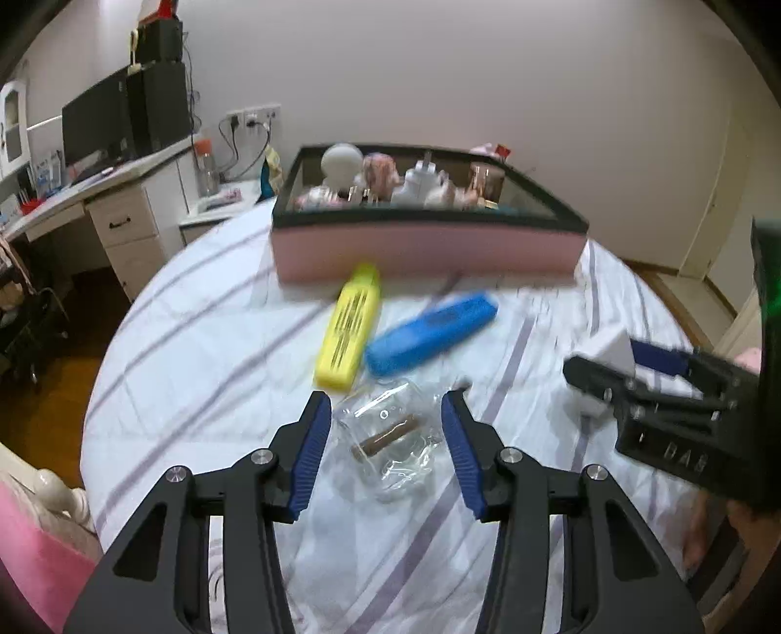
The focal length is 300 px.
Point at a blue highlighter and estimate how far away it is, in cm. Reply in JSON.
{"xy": [419, 340], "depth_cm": 16.9}
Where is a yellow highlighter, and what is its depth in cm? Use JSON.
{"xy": [351, 324], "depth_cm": 17.6}
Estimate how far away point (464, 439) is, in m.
0.08
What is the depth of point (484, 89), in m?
0.99
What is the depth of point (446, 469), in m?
0.13
